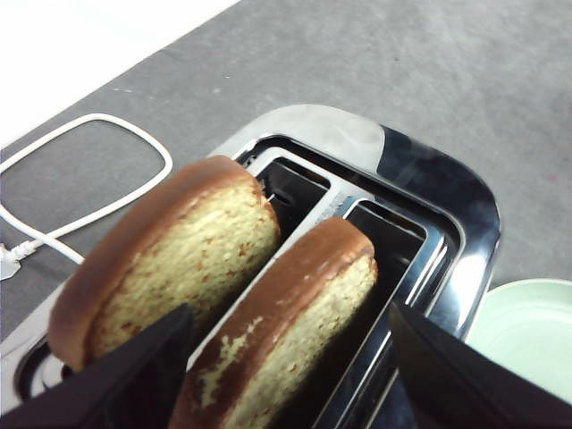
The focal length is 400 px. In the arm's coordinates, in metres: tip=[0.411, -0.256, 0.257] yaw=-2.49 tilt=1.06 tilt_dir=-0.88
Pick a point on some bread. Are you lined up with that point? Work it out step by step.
Bread: pixel (286, 344)
Spot straight below the gripper: (296, 316)
Error right in the picture ≈ -0.004 m
Error up in the picture ≈ -0.006 m
Picture right, in the arm's axes = (cos(yaw), sin(yaw)) = (cos(-2.49), sin(-2.49)) = (-0.795, -0.606)
Picture up, in the arm's axes = (-sin(yaw), cos(yaw)) = (0.606, -0.795)
Move = error right * picture right + error up * picture up = -0.004 * (-0.795, -0.606) + (-0.006) * (0.606, -0.795) = (0.000, 0.007) m
New position = tip + move = (0.411, -0.256) + (0.000, 0.007) = (0.411, -0.249) m
Distance to move = sqrt(0.000^2 + 0.007^2) = 0.007 m
Lined up (within 0.02 m)? 0.007 < 0.02, so yes
